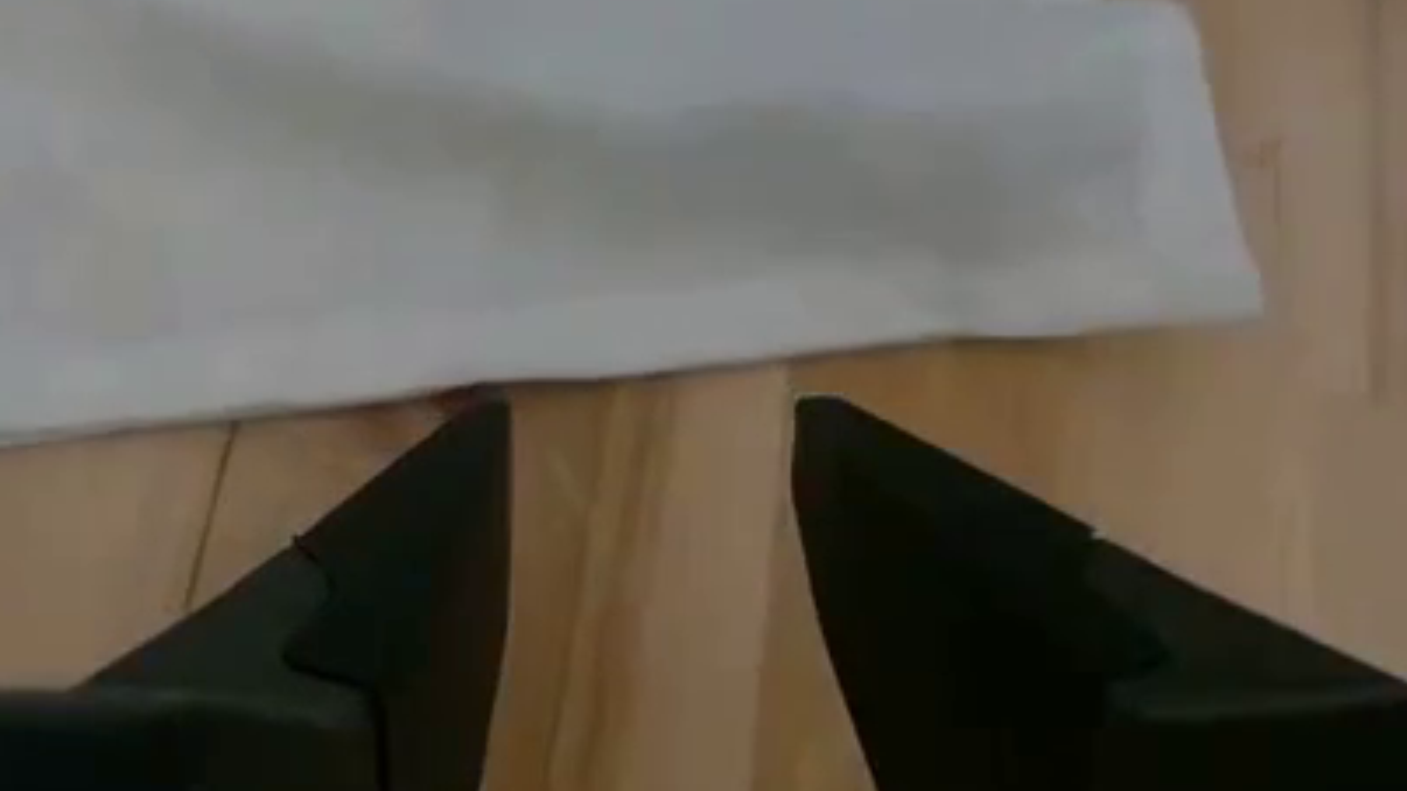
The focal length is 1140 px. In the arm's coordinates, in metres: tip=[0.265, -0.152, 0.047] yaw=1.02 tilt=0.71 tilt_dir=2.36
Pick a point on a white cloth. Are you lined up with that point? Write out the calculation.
White cloth: pixel (148, 12)
Where the gripper would land, going straight down: (553, 509)
Offset right in the picture ≈ -0.062 m
Offset up in the picture ≈ 0.072 m
Picture right, in the arm's axes = (cos(yaw), sin(yaw)) = (cos(1.02), sin(1.02)) = (0.523, 0.852)
Picture up, in the arm's axes = (-sin(yaw), cos(yaw)) = (-0.852, 0.523)
Move = offset right · picture right + offset up · picture up = -0.062 · (0.523, 0.852) + 0.072 · (-0.852, 0.523) = (-0.094, -0.015) m
New position = tip + move = (0.265, -0.152) + (-0.094, -0.015) = (0.171, -0.167) m
Length of the move = √((-0.094)² + (-0.015)²) = 0.095 m
Lined up (within 0.02 m)? 0.095 ≥ 0.02, so no
